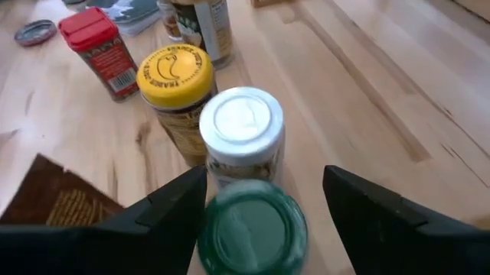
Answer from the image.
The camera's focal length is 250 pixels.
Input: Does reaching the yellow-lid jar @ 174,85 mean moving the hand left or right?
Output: Left
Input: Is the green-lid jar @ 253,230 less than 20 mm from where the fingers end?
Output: No
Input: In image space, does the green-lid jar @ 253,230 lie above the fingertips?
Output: No
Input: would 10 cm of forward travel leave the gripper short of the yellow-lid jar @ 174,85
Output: No
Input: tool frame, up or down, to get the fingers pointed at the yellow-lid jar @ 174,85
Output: Up
